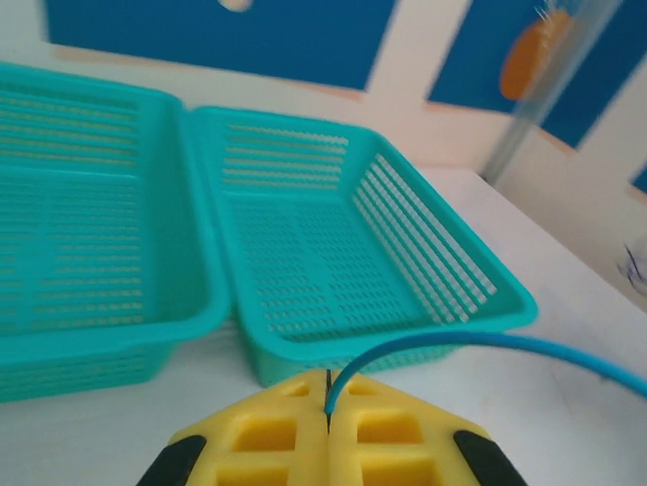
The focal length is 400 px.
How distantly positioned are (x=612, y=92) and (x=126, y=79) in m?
0.775

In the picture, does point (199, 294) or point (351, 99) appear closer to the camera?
point (199, 294)

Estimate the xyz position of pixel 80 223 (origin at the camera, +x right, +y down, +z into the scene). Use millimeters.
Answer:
(-245, -19, 397)

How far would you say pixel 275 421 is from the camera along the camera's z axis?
7.2cm

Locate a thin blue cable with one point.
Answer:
(485, 339)

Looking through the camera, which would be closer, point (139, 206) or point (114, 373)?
point (114, 373)

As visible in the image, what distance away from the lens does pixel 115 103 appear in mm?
437

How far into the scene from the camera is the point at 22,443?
9.72 inches

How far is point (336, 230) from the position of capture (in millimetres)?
521

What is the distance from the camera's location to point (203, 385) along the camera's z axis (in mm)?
311

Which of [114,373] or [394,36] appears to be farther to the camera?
[394,36]

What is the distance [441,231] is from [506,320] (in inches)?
5.52

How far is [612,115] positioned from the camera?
0.692m

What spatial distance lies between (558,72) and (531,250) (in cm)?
36.8

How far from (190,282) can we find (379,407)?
24.4 centimetres

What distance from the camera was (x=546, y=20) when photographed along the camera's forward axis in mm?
685

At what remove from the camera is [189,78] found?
0.496 metres

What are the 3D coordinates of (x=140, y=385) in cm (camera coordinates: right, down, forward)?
(-13.8, 10.7, 29.6)
